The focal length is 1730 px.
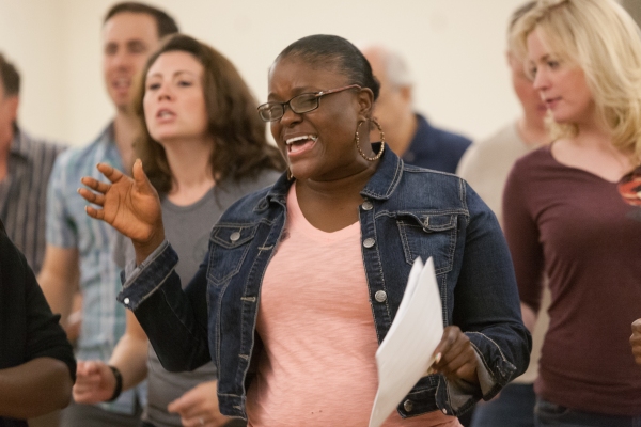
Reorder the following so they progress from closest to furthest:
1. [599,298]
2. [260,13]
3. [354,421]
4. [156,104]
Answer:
[354,421] → [599,298] → [156,104] → [260,13]

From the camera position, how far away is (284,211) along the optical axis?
3.49 meters

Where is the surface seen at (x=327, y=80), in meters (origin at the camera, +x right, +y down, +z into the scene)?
(0.01, -0.25, 3.30)

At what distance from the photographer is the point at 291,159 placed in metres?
3.31

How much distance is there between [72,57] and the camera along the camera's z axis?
13273 mm

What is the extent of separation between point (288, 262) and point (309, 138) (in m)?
0.24

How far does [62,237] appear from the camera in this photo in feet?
19.0

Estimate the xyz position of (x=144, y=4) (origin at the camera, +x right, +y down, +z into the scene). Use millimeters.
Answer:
(-687, -816, 6758)

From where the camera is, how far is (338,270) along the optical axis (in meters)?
3.24

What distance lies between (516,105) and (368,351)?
771 cm

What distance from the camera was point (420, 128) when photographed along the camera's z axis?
24.5 feet

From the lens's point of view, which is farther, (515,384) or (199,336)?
(515,384)

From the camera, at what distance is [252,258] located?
3.44 metres

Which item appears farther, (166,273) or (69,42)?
(69,42)

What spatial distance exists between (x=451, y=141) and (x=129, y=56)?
1556mm

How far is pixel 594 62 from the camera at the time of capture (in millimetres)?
4102

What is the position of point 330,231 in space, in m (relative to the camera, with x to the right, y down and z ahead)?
(0.02, 0.03, 3.37)

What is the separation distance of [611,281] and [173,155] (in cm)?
160

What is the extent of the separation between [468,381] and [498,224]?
0.41 metres

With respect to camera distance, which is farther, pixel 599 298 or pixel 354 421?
pixel 599 298

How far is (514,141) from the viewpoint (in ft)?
20.0

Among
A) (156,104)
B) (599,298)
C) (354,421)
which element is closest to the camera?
(354,421)

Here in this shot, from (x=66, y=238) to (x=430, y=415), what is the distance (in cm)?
276
